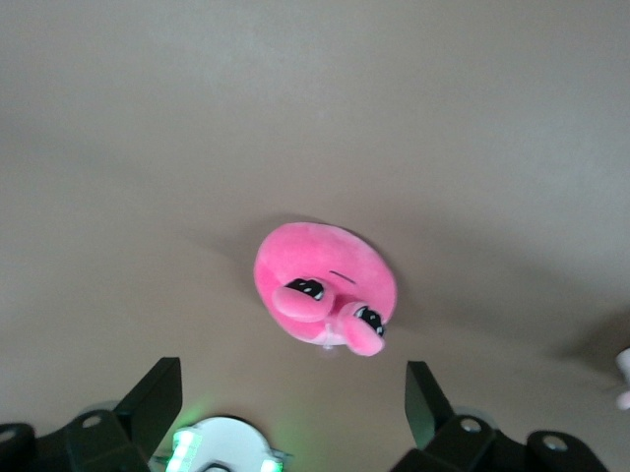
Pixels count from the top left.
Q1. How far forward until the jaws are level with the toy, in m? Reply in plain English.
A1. 0.245 m more.

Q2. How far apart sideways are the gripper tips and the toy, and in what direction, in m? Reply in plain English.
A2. Probably 0.019 m right.

